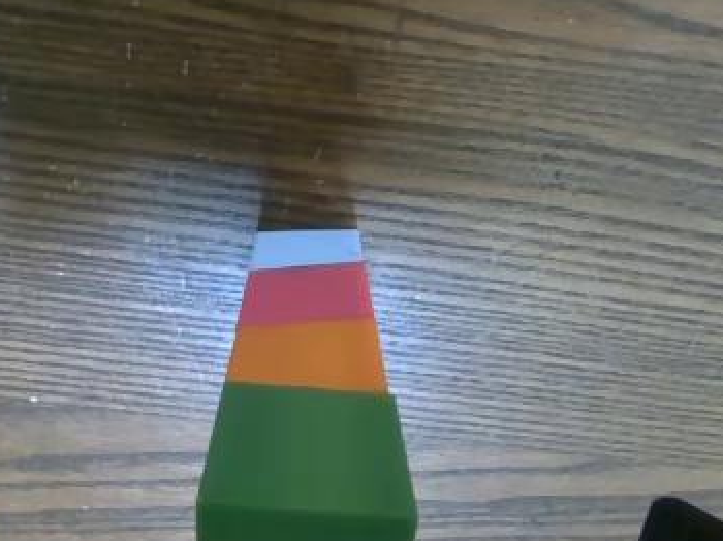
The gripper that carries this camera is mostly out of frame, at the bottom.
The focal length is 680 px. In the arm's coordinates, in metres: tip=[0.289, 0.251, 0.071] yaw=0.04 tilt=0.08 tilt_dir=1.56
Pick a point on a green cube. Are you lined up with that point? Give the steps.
Green cube: at (304, 494)
Spot straight below the gripper: (306, 530)
Gap right in the picture: about 0.000 m
Gap up in the picture: about 0.016 m
Picture right, in the arm's axes = (cos(yaw), sin(yaw)) = (cos(0.04), sin(0.04)) = (0.999, 0.040)
Picture up, in the arm's axes = (-sin(yaw), cos(yaw)) = (-0.040, 0.999)
Move = gap right * picture right + gap up * picture up = 0.000 * (0.999, 0.040) + 0.016 * (-0.040, 0.999) = (-0.001, 0.016) m
Target = tip + move = (0.289, 0.251) + (-0.001, 0.016) = (0.288, 0.267) m
Distance to move = sqrt((-0.001)^2 + 0.016^2) = 0.016 m
Lined up (within 0.02 m)? 0.016 < 0.02, so yes
